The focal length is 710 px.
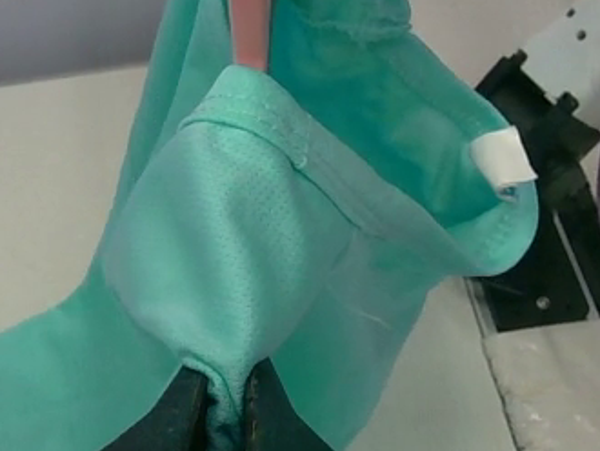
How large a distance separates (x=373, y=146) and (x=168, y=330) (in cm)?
12.0

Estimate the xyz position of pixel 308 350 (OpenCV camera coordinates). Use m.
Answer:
(0.002, 0.030, 0.172)

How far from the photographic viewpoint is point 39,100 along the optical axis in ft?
2.30

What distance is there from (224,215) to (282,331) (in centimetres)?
2.6

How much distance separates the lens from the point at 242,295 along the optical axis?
5.21 inches

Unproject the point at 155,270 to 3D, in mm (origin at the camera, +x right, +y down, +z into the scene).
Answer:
(-29, 9, 142)

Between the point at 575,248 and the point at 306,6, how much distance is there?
16.87 inches

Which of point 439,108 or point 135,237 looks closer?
point 135,237

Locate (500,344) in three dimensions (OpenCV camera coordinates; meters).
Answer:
(0.149, 0.089, 0.530)

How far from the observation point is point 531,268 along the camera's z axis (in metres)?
0.55

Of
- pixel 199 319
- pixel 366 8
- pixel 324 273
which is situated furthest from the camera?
pixel 366 8

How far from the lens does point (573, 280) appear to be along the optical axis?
0.55m

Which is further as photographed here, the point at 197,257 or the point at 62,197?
the point at 62,197

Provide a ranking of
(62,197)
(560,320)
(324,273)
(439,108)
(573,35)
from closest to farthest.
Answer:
(324,273) → (439,108) → (573,35) → (560,320) → (62,197)

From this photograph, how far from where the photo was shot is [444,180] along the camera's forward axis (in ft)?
0.81

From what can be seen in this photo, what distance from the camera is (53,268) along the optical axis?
23.04 inches

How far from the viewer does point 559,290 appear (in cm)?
54.7

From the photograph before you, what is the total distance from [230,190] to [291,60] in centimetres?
7.7

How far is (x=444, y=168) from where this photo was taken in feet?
0.81

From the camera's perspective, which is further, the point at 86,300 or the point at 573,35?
the point at 86,300

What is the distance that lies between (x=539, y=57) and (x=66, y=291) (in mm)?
392

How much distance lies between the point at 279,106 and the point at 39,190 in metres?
0.54

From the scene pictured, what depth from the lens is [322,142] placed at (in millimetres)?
161
